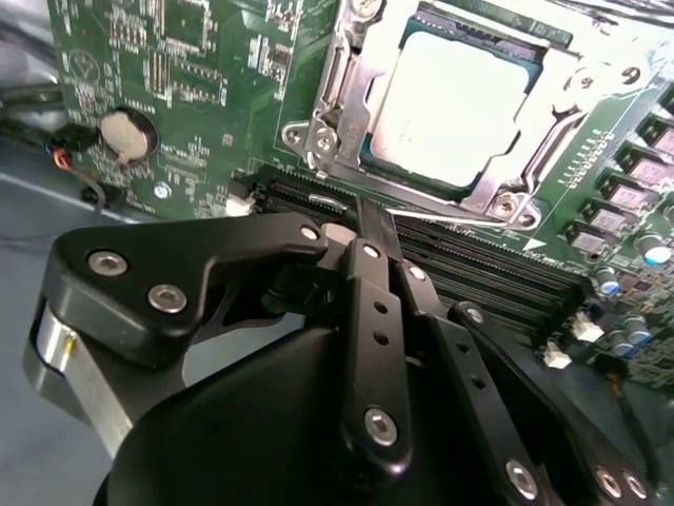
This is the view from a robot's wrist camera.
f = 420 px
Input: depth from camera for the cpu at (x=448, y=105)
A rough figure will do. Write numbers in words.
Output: one hundred thirty-three millimetres
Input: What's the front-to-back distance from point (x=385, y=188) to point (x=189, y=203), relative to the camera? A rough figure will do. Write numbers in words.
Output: twenty-eight millimetres
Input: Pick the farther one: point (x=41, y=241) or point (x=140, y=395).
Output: point (x=41, y=241)
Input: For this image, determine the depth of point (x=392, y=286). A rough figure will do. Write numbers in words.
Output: one hundred twenty-five millimetres
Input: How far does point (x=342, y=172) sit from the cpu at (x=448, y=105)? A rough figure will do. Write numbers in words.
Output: forty-six millimetres
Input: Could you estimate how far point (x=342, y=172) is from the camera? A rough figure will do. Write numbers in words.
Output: one hundred sixty millimetres
